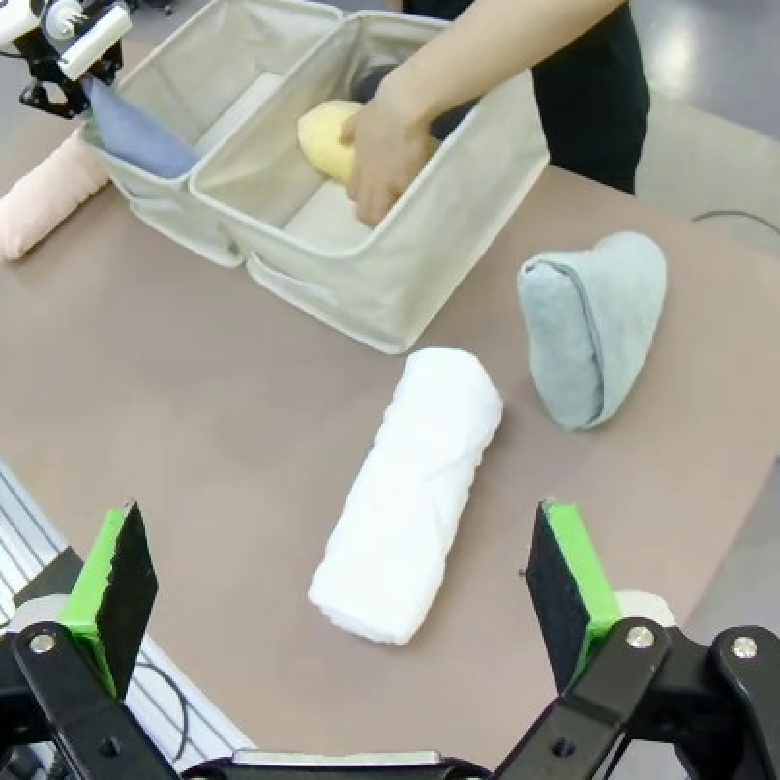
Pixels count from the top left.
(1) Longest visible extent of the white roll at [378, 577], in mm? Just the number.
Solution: 217
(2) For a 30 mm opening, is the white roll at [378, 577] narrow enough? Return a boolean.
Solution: false
